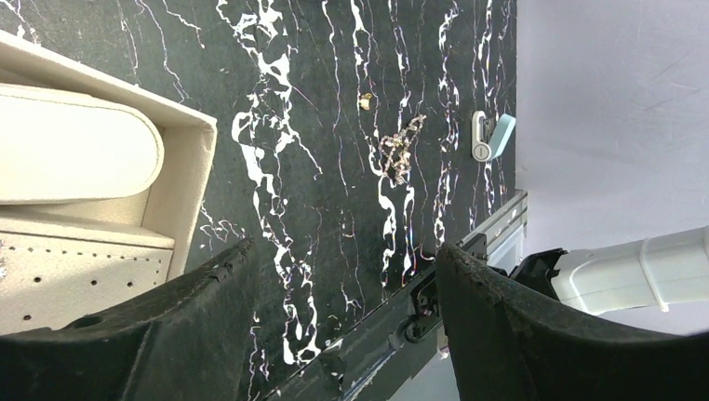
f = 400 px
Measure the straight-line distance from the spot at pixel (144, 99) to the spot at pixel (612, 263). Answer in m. 0.437
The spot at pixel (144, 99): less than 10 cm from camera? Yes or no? no
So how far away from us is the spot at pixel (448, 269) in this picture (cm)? 13.0
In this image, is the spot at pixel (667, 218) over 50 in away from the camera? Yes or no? no
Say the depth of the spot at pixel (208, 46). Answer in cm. 24.3
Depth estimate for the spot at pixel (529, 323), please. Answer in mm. 74
